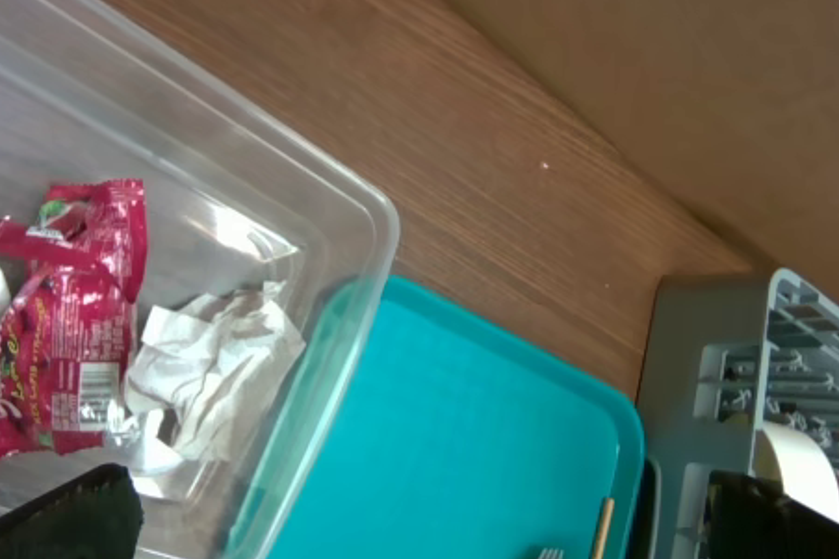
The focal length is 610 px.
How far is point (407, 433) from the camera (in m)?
0.398
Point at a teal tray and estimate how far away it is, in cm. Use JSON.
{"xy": [485, 442], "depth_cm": 43.0}
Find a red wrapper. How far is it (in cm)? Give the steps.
Position in the image: (64, 346)
Opposite edges: (61, 453), (67, 186)
Span in pixels = √((67 - 61)² + (453 - 186)²) = 267 px
Real span ≈ 12.5 cm
Depth = focal length × real span / span in pixels = 610 × 12.5 / 267 = 28.6 cm
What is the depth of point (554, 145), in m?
0.502
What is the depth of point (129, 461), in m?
0.297
